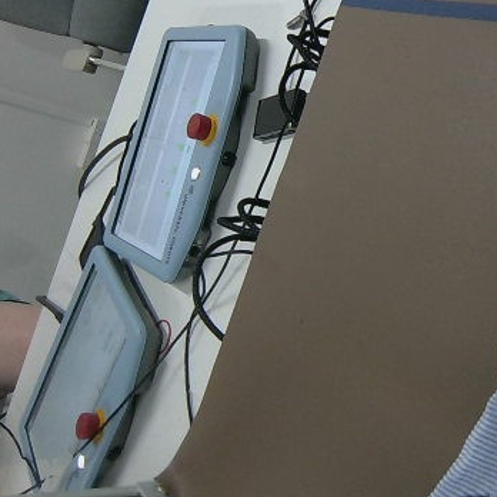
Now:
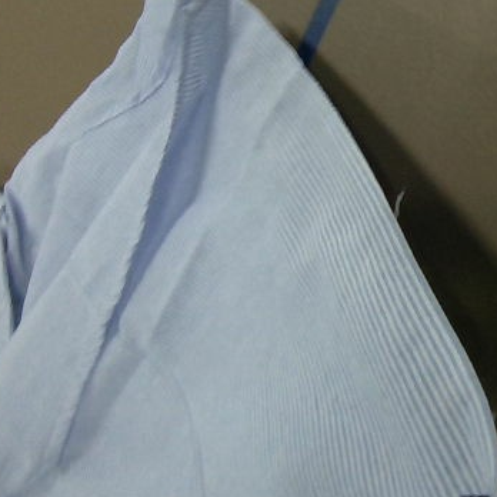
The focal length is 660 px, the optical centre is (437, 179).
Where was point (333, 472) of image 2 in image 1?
out of view
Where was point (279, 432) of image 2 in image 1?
out of view
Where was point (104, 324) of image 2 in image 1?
out of view
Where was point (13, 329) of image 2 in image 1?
out of view
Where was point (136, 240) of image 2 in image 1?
out of view
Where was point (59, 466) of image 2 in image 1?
out of view
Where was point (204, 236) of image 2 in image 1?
out of view
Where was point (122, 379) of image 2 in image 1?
out of view
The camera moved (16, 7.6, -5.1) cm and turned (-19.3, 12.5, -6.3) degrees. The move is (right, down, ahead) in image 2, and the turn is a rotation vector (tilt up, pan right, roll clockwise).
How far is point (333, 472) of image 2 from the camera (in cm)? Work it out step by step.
In image 1: out of view, so can't triangulate
Depth ~ 23.2 cm
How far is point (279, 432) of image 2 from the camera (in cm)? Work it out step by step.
In image 1: out of view, so can't triangulate
Depth ~ 25.4 cm
